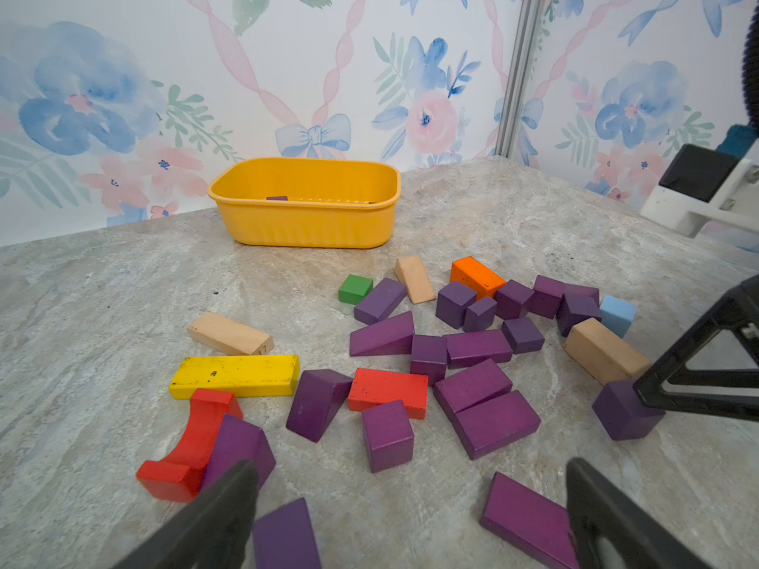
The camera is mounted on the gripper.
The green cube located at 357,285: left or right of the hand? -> Going by the photo, left.
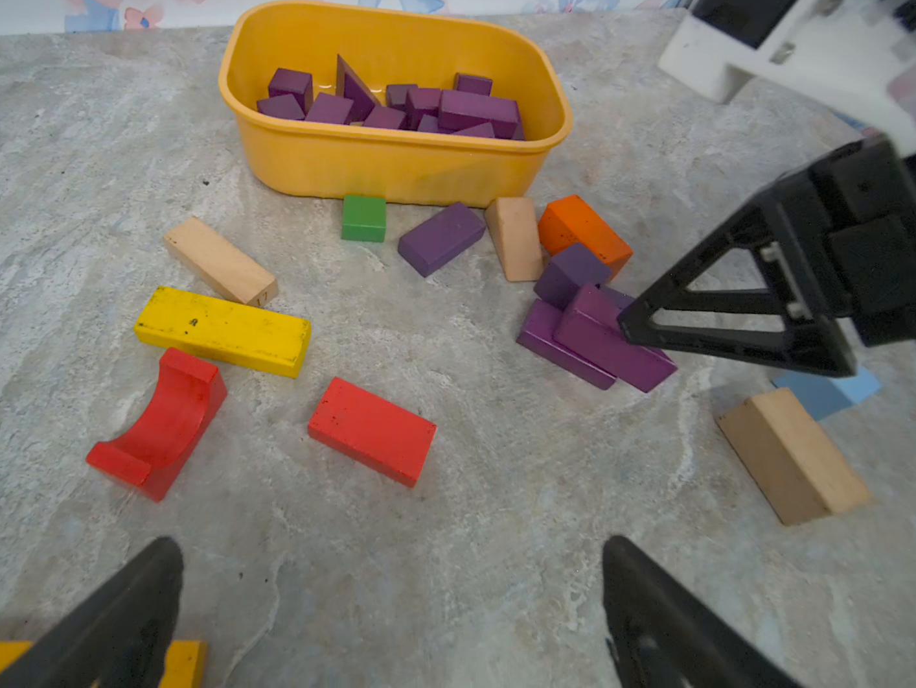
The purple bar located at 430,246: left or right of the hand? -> Going by the photo, right.
